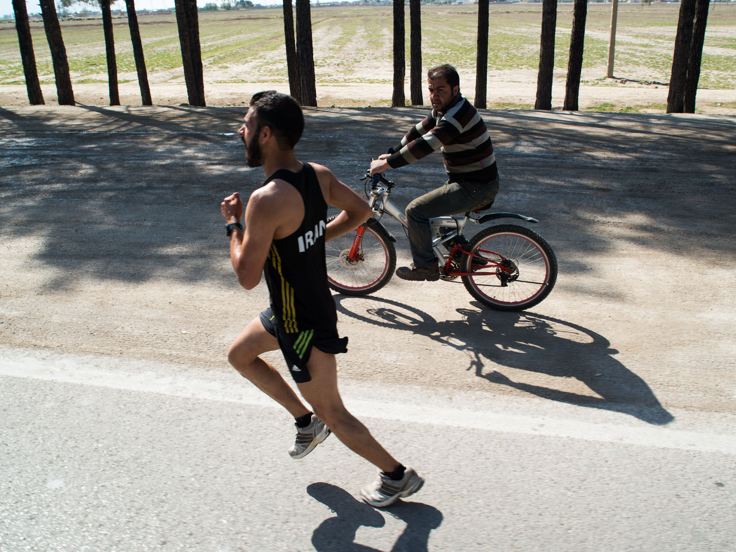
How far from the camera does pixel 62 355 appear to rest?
4317 millimetres

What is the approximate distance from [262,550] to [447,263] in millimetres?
2981

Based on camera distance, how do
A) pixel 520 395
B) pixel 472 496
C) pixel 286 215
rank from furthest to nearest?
pixel 520 395 > pixel 472 496 > pixel 286 215

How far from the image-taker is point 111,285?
5576 mm

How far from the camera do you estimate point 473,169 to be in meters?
4.80

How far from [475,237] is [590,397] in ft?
5.63

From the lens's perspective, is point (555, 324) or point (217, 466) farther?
point (555, 324)

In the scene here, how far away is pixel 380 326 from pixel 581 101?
23.0 metres

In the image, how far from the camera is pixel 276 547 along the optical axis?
2.68m

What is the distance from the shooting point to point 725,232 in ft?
22.2

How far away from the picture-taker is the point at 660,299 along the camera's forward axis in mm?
5177

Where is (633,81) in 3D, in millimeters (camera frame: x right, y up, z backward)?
(14535, 10655, -32773)

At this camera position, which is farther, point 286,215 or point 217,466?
point 217,466

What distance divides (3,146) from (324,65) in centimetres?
3633

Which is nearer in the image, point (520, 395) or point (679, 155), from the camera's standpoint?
point (520, 395)

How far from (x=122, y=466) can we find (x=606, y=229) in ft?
19.1

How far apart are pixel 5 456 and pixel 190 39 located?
17.6m

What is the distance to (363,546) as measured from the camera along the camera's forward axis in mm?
2688

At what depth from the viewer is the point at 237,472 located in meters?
3.11

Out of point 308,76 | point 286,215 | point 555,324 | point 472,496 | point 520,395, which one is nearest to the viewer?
point 286,215

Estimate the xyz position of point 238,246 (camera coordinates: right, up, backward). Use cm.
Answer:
(-54, 12, -250)

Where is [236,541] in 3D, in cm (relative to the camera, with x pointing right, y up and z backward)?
(-59, -119, -270)

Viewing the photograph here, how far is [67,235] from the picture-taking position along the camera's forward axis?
22.8 ft
